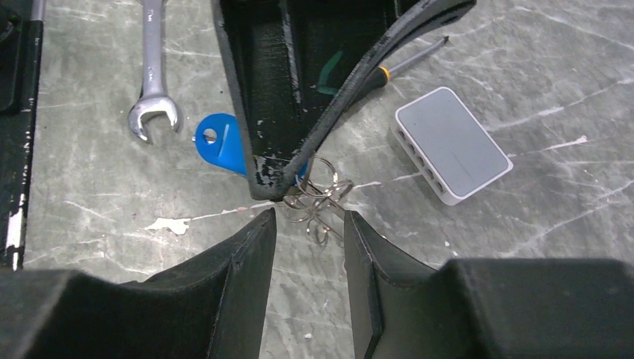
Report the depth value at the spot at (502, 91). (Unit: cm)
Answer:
around 35.1 centimeters
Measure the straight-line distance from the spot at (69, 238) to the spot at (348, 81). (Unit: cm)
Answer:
around 29.4 centimeters
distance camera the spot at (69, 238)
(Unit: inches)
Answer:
around 11.0 inches
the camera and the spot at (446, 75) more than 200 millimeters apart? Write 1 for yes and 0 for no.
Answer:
1
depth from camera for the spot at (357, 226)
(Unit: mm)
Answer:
around 119 millimeters
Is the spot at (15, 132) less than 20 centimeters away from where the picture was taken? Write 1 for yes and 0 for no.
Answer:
0
